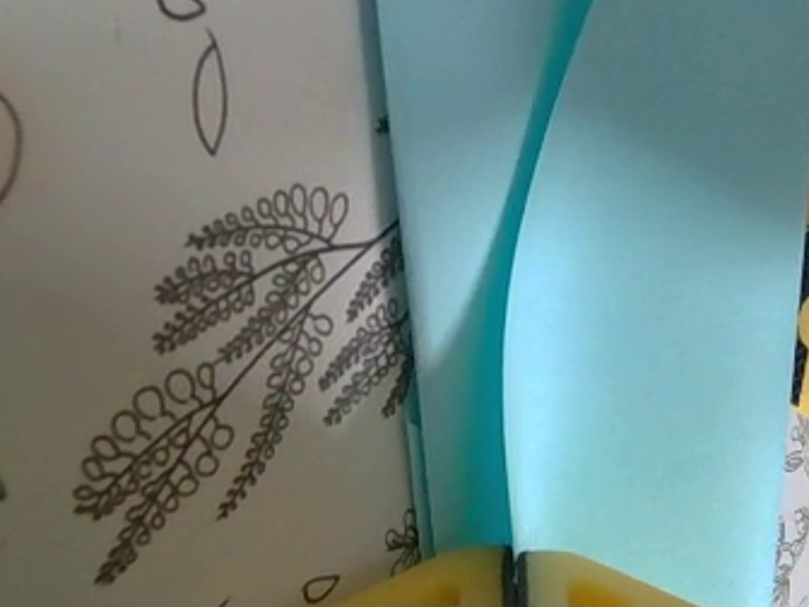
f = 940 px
**Question:** How far ahead of your fingertips is the light blue paper @ x=665, y=215, counting only the way the gripper faces? (in centimetres) Leave out the unit.
**Answer:** 2.2

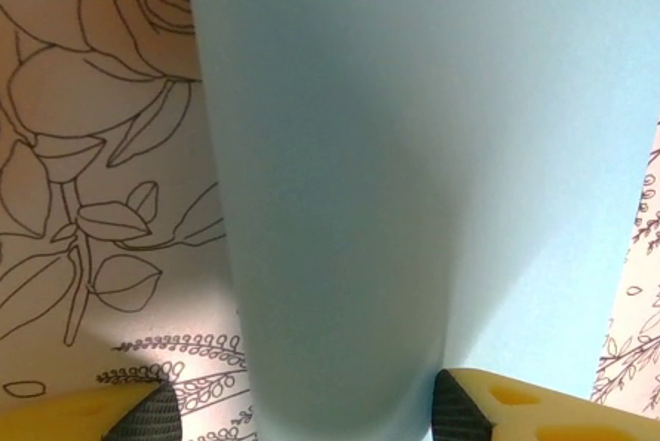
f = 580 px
**Question:** How far ahead of your fingertips is the light blue paper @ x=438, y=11, counting only the way the gripper faces? (in centimetres) Leave out the unit.
**Answer:** 1.2

